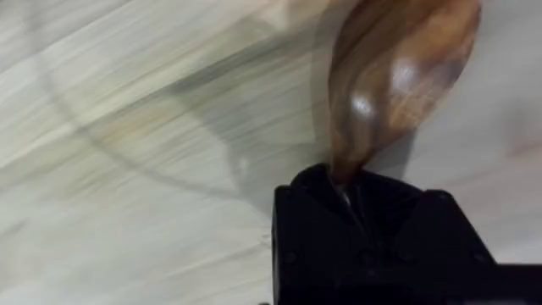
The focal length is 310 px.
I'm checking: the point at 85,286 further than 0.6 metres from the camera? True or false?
false
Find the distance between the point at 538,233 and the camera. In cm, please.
24.6 centimetres
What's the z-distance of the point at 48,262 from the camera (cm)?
24.9 centimetres
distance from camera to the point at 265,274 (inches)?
10.3 inches
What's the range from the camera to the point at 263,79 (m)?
0.183 metres
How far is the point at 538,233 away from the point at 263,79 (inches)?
9.9 inches
